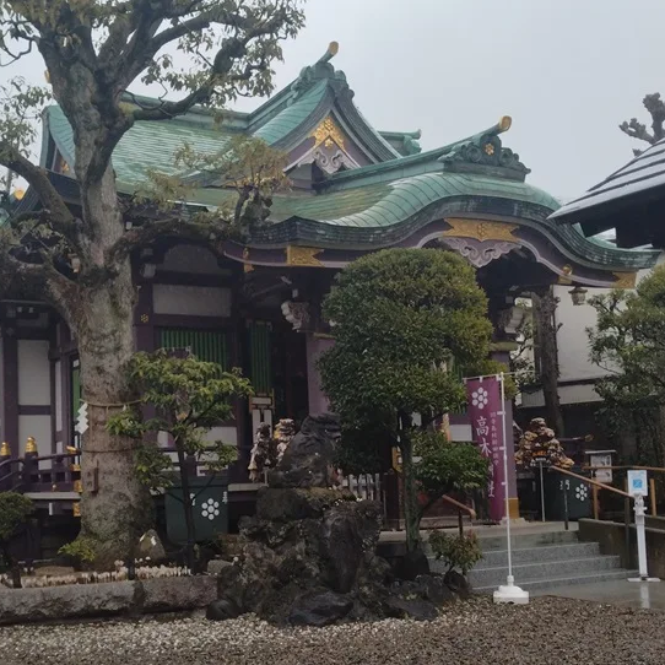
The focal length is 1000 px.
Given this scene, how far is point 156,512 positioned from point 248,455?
2.98m

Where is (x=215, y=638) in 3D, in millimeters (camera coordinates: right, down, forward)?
(-1094, 2860, 9189)

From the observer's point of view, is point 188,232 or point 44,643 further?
point 188,232

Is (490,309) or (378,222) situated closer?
(378,222)

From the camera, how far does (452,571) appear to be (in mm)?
11448

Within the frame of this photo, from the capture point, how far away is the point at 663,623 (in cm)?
972

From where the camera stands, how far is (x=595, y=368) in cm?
2246

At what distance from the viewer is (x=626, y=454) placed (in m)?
20.0

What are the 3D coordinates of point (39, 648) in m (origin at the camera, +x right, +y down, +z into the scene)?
(-2.69, 2.91, 8.99)

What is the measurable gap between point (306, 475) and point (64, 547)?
116 inches

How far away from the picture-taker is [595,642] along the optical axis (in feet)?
29.1

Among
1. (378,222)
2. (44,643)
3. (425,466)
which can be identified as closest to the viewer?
(44,643)

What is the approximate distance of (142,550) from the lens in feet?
37.6

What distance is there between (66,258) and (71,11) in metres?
4.19

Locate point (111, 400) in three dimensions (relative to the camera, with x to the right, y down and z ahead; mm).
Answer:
(-2620, 804, 11744)

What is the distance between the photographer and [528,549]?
44.1 feet

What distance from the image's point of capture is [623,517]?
49.1 feet

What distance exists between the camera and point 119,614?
1052cm

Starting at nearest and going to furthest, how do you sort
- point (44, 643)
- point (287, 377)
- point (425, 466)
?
point (44, 643) → point (425, 466) → point (287, 377)

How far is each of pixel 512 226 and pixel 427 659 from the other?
8.63 metres

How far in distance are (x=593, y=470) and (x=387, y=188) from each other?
5513 mm

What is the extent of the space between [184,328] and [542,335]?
26.6 feet

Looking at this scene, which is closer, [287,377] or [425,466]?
[425,466]
